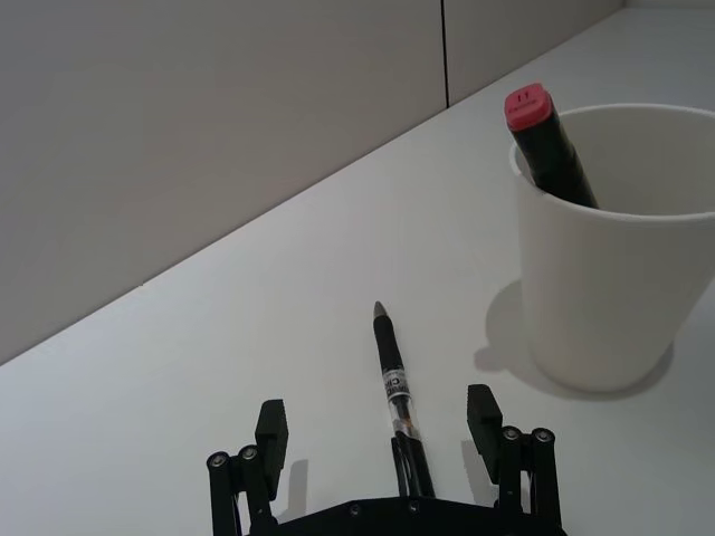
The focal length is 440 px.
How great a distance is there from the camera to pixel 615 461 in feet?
0.68

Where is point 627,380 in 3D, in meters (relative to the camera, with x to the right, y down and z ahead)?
(0.136, 0.060, 0.222)

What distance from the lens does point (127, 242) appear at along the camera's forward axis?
1.098ft

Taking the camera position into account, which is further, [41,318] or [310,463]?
[41,318]

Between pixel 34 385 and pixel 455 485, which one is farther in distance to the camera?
pixel 34 385

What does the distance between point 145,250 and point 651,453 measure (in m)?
0.35

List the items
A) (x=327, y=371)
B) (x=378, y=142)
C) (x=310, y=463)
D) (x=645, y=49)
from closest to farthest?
(x=310, y=463) < (x=327, y=371) < (x=378, y=142) < (x=645, y=49)

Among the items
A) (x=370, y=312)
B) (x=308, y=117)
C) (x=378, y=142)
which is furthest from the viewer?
(x=378, y=142)

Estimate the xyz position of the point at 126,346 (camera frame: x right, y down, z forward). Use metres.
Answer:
(-0.162, 0.059, 0.304)

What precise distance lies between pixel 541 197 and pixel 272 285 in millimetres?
221

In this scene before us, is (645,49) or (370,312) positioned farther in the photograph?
(645,49)

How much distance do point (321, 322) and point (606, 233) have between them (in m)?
0.19

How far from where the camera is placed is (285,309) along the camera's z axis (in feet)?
1.01

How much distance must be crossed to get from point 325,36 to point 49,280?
287 mm

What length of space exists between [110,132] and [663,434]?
37.1 centimetres

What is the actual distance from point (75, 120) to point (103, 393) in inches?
6.93

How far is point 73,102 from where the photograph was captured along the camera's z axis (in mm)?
275

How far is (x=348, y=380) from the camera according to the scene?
0.26 m

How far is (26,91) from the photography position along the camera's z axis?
258 mm

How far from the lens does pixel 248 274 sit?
0.34 m

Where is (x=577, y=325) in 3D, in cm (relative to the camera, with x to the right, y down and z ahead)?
(9.6, 2.8, 19.3)

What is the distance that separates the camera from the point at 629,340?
0.19 meters

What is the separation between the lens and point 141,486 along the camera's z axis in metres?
0.23
